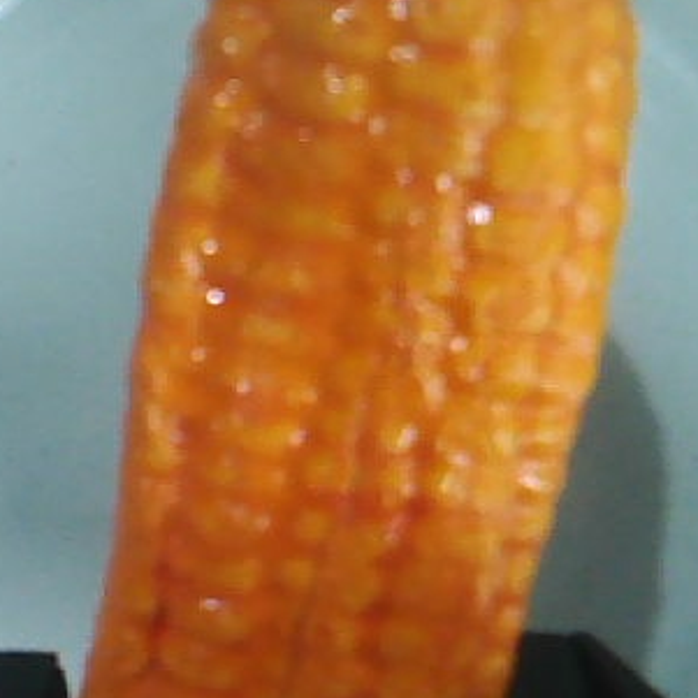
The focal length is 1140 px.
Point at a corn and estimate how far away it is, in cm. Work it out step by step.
Location: (386, 228)
Edge pixels: (130, 409), (562, 481)
Size in the image = √((562 - 130)² + (481 - 409)²) = 438 px
Physical size ≈ 3.7 cm
Depth = focal length × physical size / size in the image = 1140 × 3.7 / 438 = 9.6 cm
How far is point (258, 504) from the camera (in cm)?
9.1
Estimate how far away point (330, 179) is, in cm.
8.9
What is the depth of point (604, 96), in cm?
9.1
